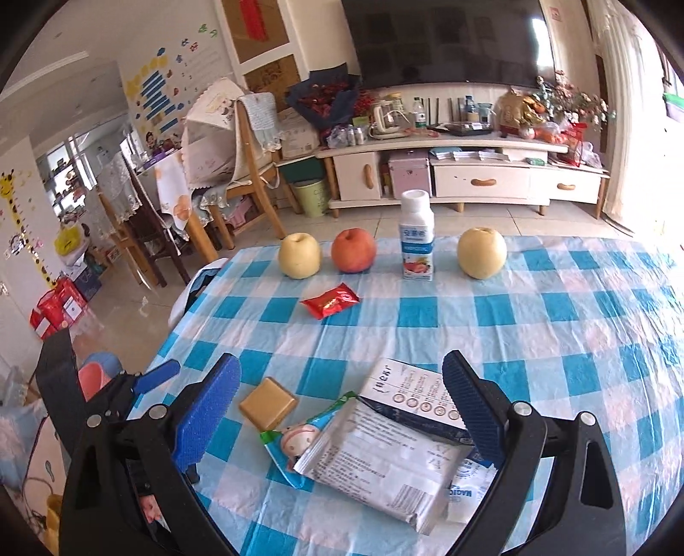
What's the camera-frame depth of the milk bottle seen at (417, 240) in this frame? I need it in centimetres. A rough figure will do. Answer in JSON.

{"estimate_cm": 36}

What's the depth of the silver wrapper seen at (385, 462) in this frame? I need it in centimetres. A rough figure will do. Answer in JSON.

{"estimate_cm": 20}

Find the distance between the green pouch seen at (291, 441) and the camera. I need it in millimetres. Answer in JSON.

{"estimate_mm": 225}

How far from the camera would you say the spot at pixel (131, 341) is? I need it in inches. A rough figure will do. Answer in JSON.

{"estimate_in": 48}

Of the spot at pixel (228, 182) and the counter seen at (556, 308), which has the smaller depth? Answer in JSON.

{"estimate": "counter seen at (556, 308)"}

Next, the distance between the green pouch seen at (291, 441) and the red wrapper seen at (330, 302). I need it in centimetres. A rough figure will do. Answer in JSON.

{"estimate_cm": 20}

